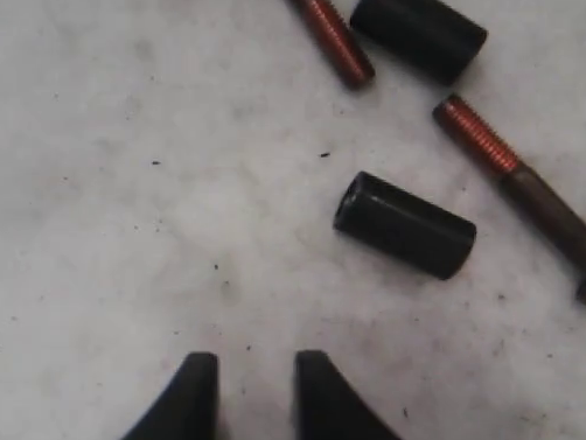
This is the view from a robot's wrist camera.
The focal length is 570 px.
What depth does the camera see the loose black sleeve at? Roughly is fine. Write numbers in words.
Fifteen centimetres.

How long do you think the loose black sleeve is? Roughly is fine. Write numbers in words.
Four centimetres.

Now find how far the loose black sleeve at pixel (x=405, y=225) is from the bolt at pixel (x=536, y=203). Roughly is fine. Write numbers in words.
Four centimetres.

